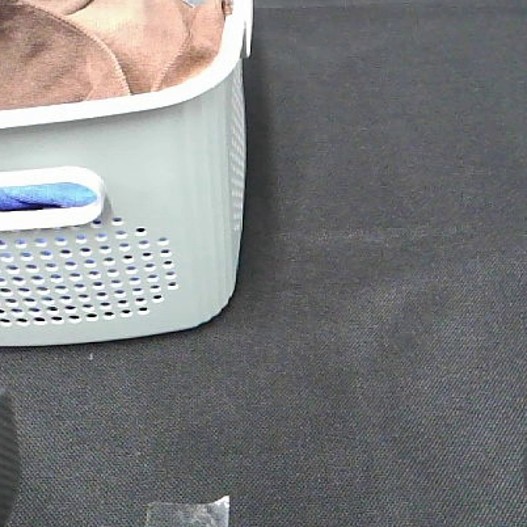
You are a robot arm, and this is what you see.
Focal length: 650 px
Need to align with the brown towel at (66, 43): what's my horizontal and vertical correction?
(A) right by 14 cm, then up by 5 cm (B) right by 14 cm, then down by 5 cm (C) left by 14 cm, then down by 5 cm (D) left by 14 cm, then up by 5 cm
(D)
is the grey perforated basket at (119, 258) more right than the gripper fingers
(A) No (B) Yes
(A)
In the approach direction, what's the distance between the fingertips and the grey perforated basket at (119, 258)?
(A) 23 cm (B) 11 cm (C) 16 cm
(A)
Question for the scene: gripper goes 20 cm ahead in its facing direction — is the brown towel at (66, 43) still beyond it?
(A) No (B) Yes
(B)
